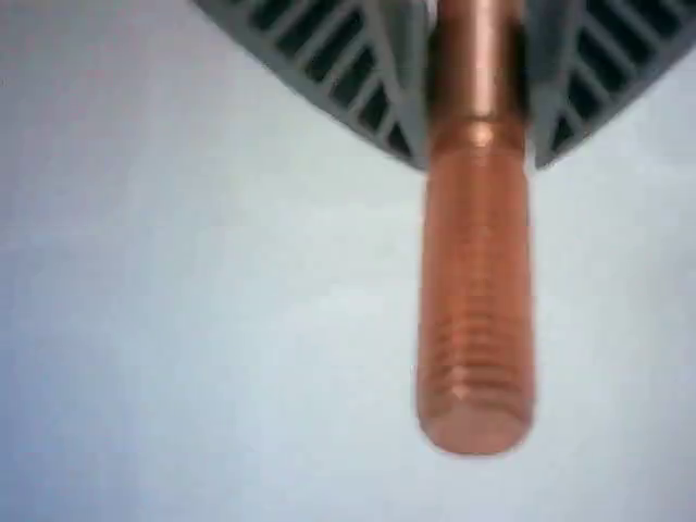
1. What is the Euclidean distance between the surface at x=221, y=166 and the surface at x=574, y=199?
around 12.2 cm
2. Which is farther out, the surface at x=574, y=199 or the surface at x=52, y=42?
the surface at x=574, y=199
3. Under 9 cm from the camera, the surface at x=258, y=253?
no
